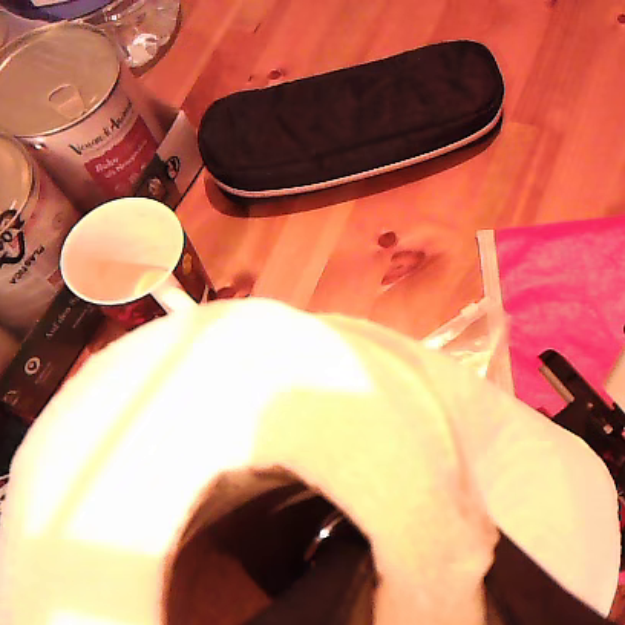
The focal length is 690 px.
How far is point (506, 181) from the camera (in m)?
0.537
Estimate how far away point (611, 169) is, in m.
0.529
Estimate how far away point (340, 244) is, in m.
0.533
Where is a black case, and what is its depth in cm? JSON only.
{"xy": [351, 115], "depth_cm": 52.5}
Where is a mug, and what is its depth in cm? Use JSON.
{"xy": [126, 253], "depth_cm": 47.0}
